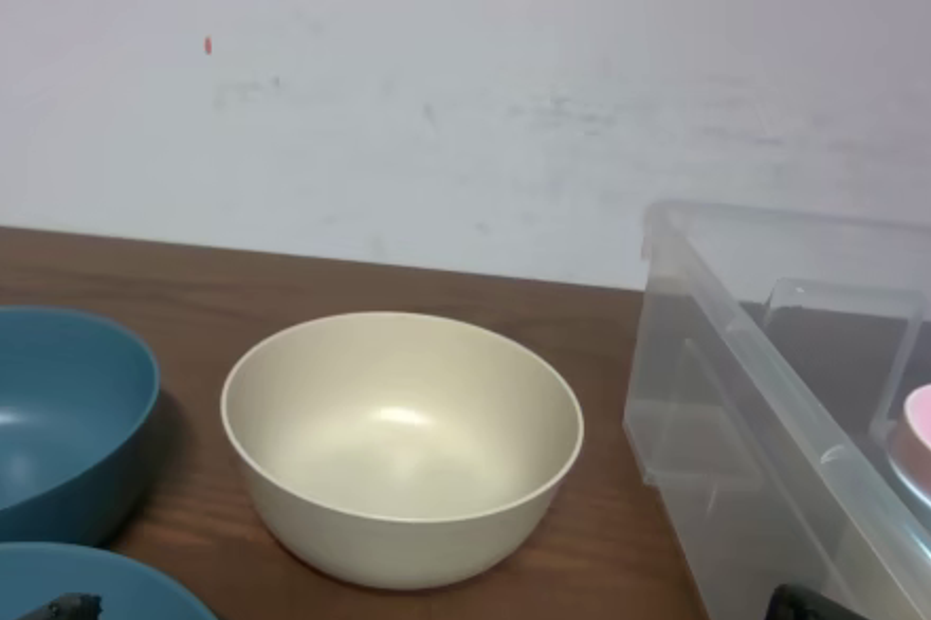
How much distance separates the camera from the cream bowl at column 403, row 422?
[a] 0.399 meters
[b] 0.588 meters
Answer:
a
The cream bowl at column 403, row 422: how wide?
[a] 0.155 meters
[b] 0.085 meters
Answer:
a
